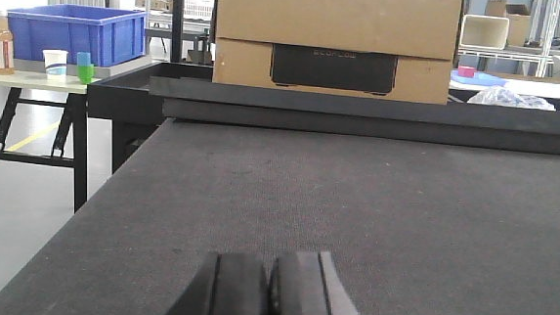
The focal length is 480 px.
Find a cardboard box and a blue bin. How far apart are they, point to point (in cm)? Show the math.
Cardboard box: pixel (339, 31), depth ≈ 90.4 cm
Blue bin: pixel (75, 34), depth ≈ 141.6 cm
Offset in the image plane ≈ 69.5 cm
Depth offset = 141.6 - 90.4 = 51.2 cm
Distance = sqrt(offset in the image plane^2 + depth offset^2) = sqrt(69.5^2 + 51.2^2) = 86.3 cm
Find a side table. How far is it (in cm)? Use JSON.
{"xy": [17, 80], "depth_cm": 133.7}
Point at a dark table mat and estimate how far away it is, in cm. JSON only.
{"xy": [349, 198], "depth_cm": 63.5}
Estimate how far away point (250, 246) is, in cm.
49.2
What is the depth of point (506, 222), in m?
0.605
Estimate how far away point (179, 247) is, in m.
0.476
